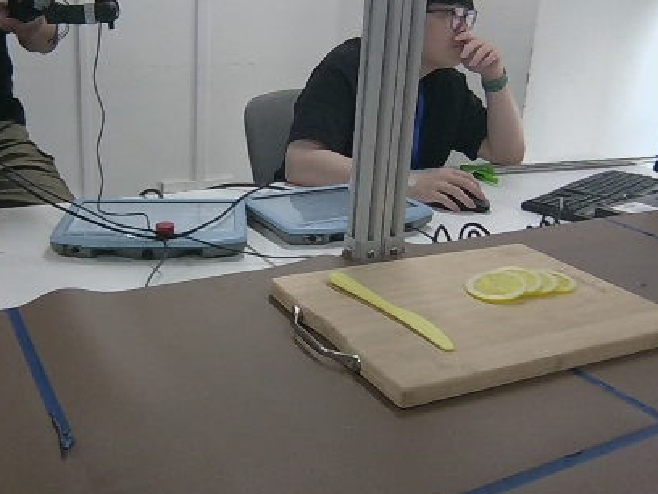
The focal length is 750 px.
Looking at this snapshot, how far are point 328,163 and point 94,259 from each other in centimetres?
58.9

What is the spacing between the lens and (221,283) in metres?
0.770

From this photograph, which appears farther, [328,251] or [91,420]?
[328,251]

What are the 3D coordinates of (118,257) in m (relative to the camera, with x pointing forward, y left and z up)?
(1.103, 0.313, -0.016)

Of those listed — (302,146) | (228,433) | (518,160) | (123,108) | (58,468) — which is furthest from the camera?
(123,108)

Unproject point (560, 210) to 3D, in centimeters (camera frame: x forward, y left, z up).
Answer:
(142.1, -43.1, 6.8)

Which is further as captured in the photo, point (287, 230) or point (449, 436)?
point (287, 230)

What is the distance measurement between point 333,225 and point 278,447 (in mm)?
737

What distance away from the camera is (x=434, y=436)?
53.5cm

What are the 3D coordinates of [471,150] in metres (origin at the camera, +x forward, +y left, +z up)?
(1.882, -0.355, 0.240)

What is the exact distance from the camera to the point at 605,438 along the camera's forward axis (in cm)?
54.7

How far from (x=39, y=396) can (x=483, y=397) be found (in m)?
0.334

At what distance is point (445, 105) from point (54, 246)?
1.035 m

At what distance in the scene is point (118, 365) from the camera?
0.600 meters

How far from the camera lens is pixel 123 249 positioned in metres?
1.099

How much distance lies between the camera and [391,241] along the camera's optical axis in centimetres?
85.7

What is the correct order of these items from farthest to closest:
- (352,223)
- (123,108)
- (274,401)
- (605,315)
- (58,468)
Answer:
(123,108), (352,223), (605,315), (274,401), (58,468)

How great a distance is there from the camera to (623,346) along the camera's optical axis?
66.6 centimetres

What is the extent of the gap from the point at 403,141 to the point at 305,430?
39.5cm

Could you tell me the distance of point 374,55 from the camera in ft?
2.531

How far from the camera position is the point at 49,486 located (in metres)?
0.454

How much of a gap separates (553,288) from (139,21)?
7.055 feet

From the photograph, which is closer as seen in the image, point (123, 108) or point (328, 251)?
point (328, 251)
